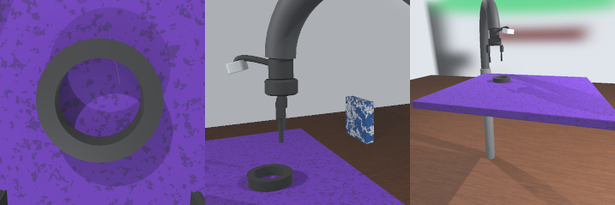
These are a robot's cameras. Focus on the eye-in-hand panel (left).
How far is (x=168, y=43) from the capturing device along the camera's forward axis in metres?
0.256

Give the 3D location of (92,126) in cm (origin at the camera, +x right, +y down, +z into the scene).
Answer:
(-1.0, 2.3, 27.2)

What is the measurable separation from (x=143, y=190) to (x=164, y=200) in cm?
2.5

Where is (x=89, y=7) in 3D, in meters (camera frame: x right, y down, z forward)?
(-0.012, -0.083, 0.250)

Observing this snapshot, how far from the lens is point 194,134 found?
0.899 feet

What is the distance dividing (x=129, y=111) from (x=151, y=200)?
0.314 ft

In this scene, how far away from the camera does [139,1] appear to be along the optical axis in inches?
9.79

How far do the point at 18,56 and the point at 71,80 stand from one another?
0.051m

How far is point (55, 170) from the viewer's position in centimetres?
28.2

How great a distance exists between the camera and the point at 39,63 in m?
0.260

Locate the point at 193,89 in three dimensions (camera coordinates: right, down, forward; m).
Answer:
(0.084, -0.012, 0.265)

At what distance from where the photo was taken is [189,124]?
27.2cm

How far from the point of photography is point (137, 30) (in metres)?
0.254

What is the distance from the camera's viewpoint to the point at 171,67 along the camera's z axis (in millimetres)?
261

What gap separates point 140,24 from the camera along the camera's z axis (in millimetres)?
253
